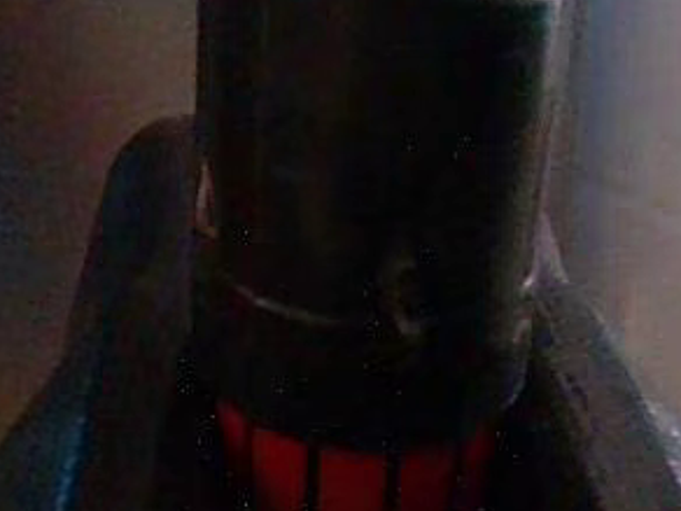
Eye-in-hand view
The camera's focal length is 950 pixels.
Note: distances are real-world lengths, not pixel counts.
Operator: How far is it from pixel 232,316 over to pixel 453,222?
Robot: 0.6 inches
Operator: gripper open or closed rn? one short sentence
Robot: The gripper is open, with its fingers apart on either side of the dark cylindrical object.
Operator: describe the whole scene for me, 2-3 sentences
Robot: A dark, shiny cylindrical object fills the middle of a dim, grainy close-up, with a red section split by dark vertical lines at the bottom. Dark gripper fingers sit on the left and right of it. The background is a plain, blurry brownish-grey.
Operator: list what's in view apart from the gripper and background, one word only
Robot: Cylinder
